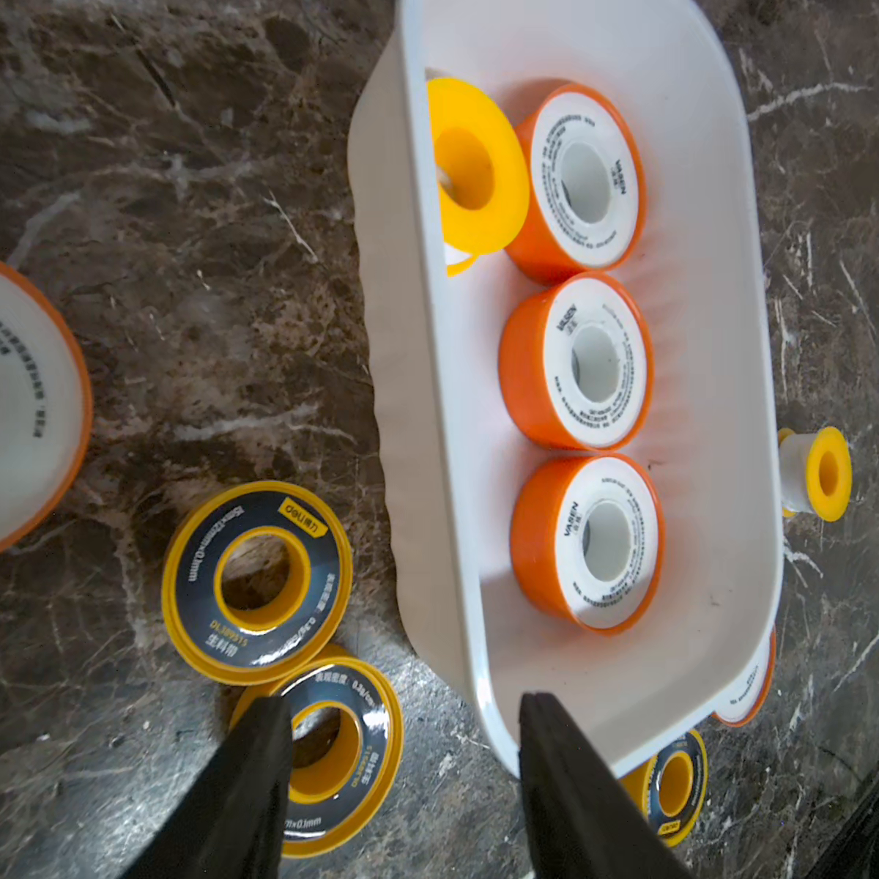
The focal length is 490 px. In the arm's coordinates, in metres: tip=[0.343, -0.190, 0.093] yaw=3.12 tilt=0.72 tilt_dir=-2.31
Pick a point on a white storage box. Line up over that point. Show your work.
White storage box: at (716, 228)
Spot straight below the gripper: (294, 623)
Error right in the image ≈ 0.164 m
Error up in the image ≈ 0.137 m
Image right, in the arm's axes = (cos(yaw), sin(yaw)) = (cos(3.12), sin(3.12)) = (-1.000, 0.022)
Image up, in the arm's axes = (-sin(yaw), cos(yaw)) = (-0.022, -1.000)
Move = error right * image right + error up * image up = 0.164 * (-1.000, 0.022) + 0.137 * (-0.022, -1.000) = (-0.167, -0.133) m
New position = tip + move = (0.343, -0.190) + (-0.167, -0.133) = (0.176, -0.323) m
Distance to move = sqrt((-0.167)^2 + (-0.133)^2) = 0.213 m
Already lined up (within 0.02 m)? 0.213 >= 0.02, so no
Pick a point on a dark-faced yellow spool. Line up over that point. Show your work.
Dark-faced yellow spool: at (339, 752)
Spot straight below the gripper: (294, 623)
Error right in the image ≈ 0.019 m
Error up in the image ≈ -0.047 m
Image right, in the arm's axes = (cos(yaw), sin(yaw)) = (cos(3.12), sin(3.12)) = (-1.000, 0.022)
Image up, in the arm's axes = (-sin(yaw), cos(yaw)) = (-0.022, -1.000)
Move = error right * image right + error up * image up = 0.019 * (-1.000, 0.022) + (-0.047) * (-0.022, -1.000) = (-0.018, 0.047) m
New position = tip + move = (0.343, -0.190) + (-0.018, 0.047) = (0.325, -0.143) m
Distance to move = sqrt((-0.018)^2 + 0.047^2) = 0.050 m
Already lined up (within 0.02 m)? 0.050 >= 0.02, so no
